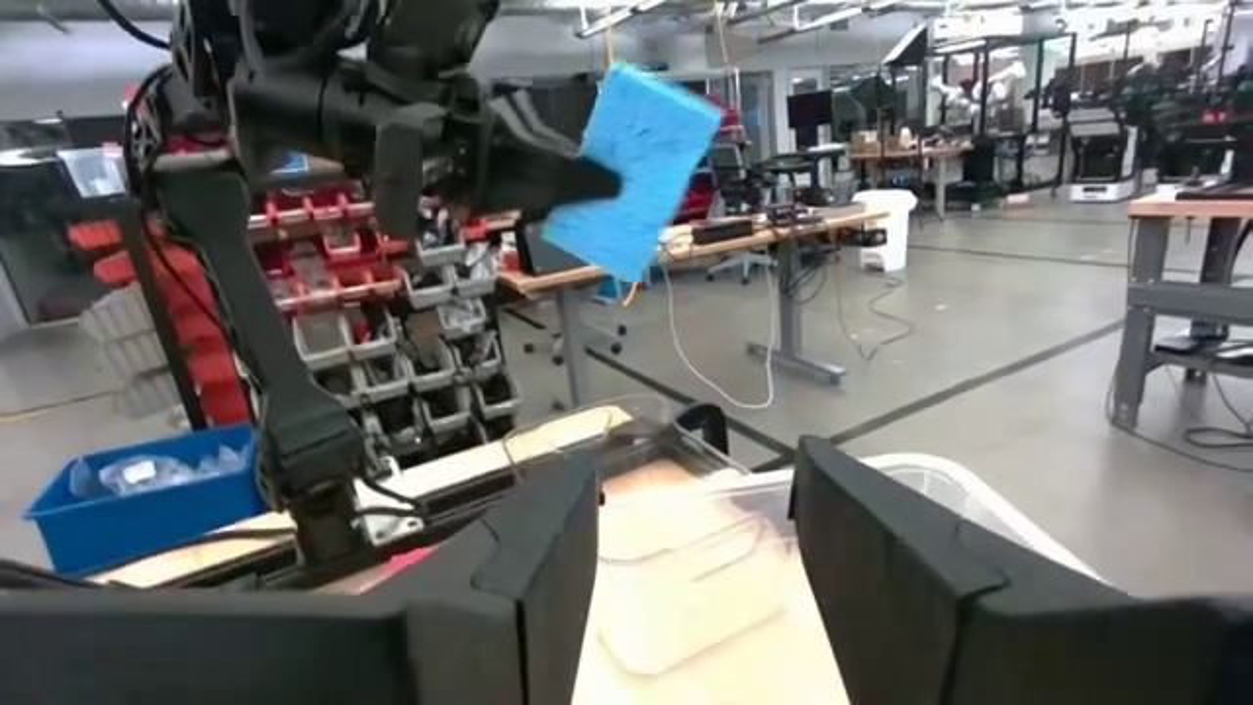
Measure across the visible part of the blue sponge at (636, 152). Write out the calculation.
Real span ≈ 10.3 cm
Edge pixels: (584, 259), (670, 85)
Span in the image = √((670 - 584)² + (259 - 85)²) = 194 px
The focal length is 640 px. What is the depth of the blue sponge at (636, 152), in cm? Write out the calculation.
Depth = focal length · real span / span in the image = 640 · 10.3 / 194 = 34.0 cm
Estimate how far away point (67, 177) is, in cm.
210.6
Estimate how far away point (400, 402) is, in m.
2.189
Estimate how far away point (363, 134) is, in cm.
33.4
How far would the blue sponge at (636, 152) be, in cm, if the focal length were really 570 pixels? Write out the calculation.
Depth = focal length · real span / span in the image = 570 · 10.3 / 194 = 30.3 cm
